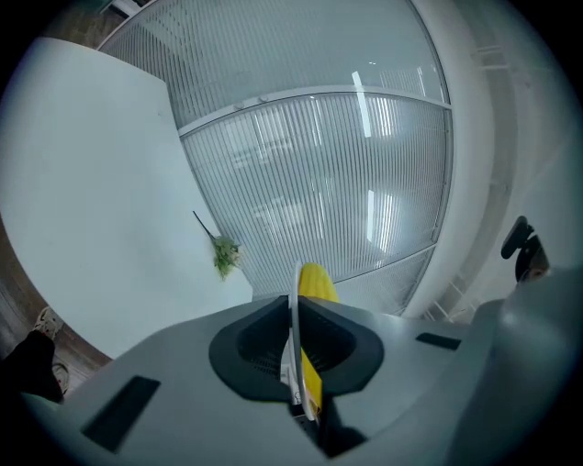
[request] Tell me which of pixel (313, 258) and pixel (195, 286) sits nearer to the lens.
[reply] pixel (195, 286)
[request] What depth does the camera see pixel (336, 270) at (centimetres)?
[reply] 85.2 centimetres
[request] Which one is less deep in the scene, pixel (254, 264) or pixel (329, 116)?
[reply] pixel (329, 116)
